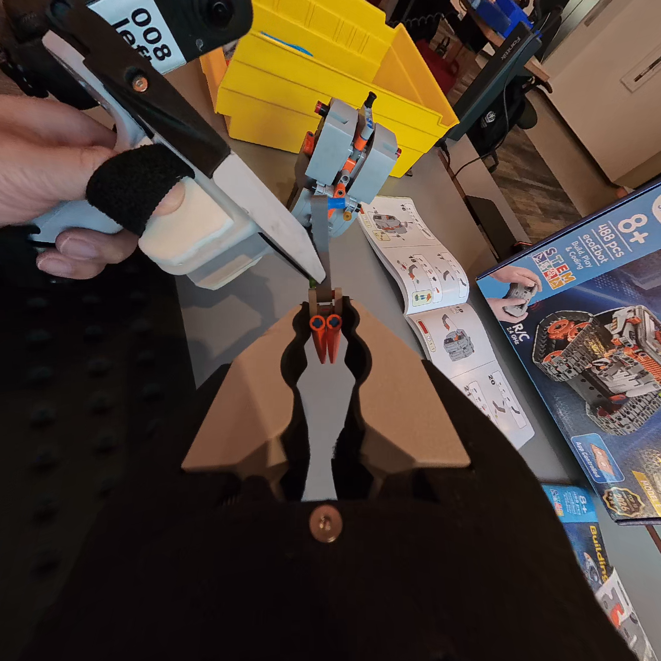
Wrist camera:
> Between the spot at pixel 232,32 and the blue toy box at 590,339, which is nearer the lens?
the spot at pixel 232,32
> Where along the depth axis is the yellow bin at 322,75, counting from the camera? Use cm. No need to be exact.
27cm
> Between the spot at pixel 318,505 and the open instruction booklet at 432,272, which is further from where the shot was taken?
the open instruction booklet at 432,272
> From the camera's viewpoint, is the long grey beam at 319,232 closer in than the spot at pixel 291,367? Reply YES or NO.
NO
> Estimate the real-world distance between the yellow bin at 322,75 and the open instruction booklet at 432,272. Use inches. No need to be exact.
9in
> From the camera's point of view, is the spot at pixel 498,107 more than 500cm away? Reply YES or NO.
NO
